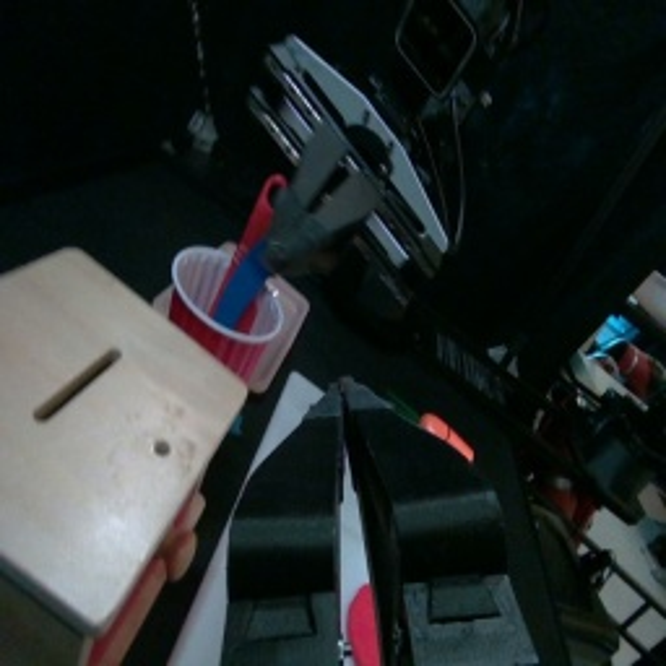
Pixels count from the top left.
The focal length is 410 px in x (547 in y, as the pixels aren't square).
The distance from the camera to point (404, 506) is 0.075 m.
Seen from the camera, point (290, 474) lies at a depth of 0.086 m.
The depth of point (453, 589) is 0.071 m.
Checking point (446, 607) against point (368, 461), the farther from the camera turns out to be point (368, 461).
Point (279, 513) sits 0.075 m from the camera.
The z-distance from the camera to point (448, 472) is 0.083 m.
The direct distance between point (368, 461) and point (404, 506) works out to 0.026 m.
